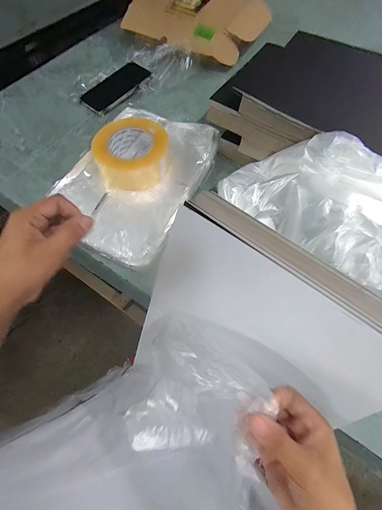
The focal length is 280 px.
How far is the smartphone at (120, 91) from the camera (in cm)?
63.3
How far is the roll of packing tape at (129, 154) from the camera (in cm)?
49.4
